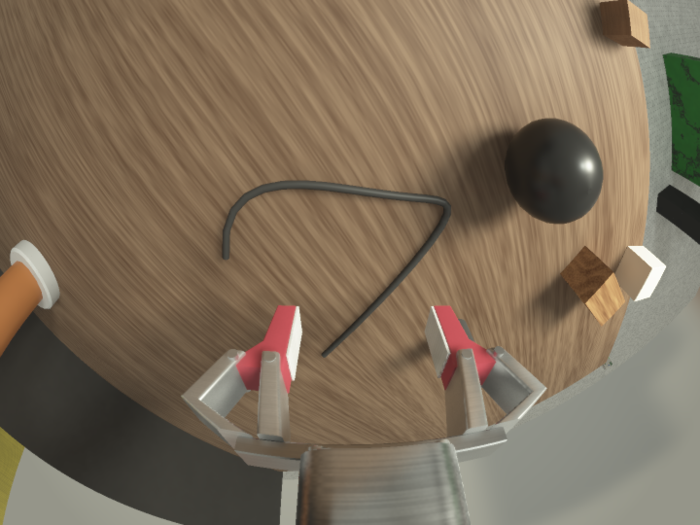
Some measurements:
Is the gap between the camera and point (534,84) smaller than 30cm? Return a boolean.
True
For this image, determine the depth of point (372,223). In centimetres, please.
About 16.7cm
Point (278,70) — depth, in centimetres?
About 11.4cm
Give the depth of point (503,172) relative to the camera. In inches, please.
About 5.8in
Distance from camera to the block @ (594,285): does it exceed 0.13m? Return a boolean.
True
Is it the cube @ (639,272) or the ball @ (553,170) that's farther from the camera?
The cube
